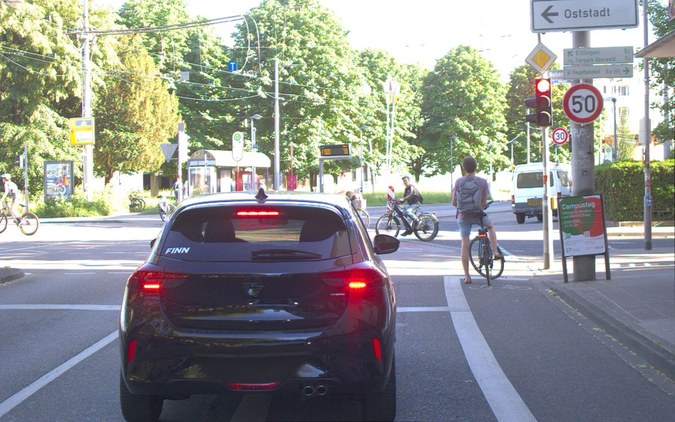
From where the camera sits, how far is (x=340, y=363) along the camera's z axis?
6.91 meters

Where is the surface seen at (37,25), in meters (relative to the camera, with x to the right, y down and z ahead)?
(-14.26, -8.60, 57.70)

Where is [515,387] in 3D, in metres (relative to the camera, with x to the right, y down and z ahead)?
(1.34, 1.33, 8.95)

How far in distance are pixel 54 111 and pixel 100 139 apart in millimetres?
6275

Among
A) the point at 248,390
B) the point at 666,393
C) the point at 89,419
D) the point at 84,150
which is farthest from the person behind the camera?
the point at 84,150

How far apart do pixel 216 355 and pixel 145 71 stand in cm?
5736

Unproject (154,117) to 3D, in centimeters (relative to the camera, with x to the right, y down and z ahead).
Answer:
(-965, -473, 6436)

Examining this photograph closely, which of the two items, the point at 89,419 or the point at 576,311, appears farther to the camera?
the point at 576,311

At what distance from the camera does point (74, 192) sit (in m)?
56.2

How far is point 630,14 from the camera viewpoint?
1728 cm

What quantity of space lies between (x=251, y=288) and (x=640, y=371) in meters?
4.16

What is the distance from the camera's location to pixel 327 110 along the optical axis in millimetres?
76628

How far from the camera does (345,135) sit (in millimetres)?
78116

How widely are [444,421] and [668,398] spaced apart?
1827mm

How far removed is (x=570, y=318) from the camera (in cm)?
1345

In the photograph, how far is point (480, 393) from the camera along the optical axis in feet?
28.9

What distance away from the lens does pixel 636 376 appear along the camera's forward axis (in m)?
9.51

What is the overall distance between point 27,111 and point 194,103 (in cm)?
1550

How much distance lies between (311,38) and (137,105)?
14.5 m

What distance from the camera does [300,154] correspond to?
75.9 m

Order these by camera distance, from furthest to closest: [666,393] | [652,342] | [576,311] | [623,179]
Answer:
[623,179]
[576,311]
[652,342]
[666,393]

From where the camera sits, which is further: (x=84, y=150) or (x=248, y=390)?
(x=84, y=150)

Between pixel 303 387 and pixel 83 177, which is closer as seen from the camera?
pixel 303 387
